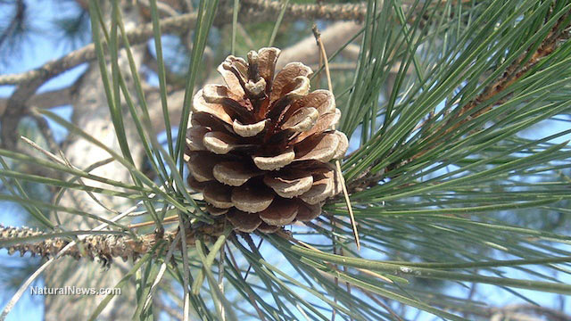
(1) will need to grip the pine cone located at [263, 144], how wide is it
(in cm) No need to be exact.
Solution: Close to 6 cm.
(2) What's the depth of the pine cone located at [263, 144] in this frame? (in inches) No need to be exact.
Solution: Maybe 11 in.
